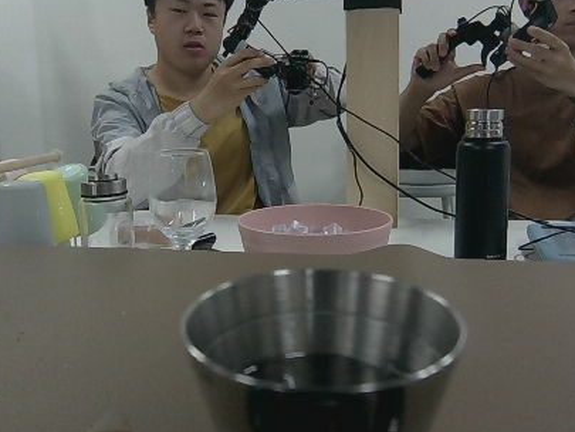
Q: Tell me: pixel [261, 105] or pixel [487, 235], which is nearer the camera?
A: Pixel [487, 235].
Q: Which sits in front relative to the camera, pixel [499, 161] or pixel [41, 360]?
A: Pixel [41, 360].
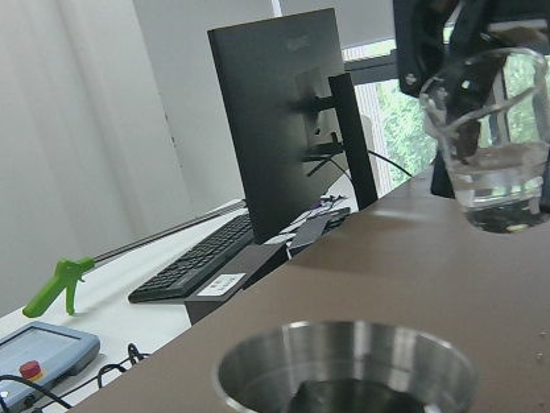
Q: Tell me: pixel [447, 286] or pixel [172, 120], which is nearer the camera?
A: Pixel [447, 286].
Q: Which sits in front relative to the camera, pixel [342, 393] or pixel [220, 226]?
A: Pixel [342, 393].
